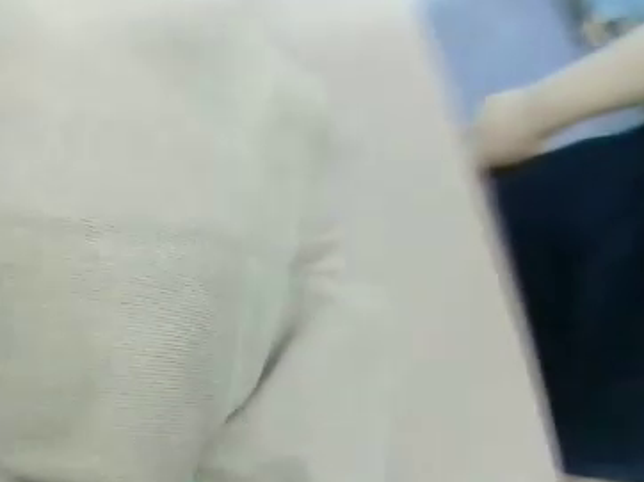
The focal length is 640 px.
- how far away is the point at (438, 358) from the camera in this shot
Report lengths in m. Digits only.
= 0.332
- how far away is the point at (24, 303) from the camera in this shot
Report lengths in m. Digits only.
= 0.096
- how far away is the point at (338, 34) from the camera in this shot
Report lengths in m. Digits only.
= 0.354
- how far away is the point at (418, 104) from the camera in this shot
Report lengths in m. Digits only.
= 0.366
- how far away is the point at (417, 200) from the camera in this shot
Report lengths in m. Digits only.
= 0.350
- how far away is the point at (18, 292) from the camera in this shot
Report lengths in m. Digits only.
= 0.095
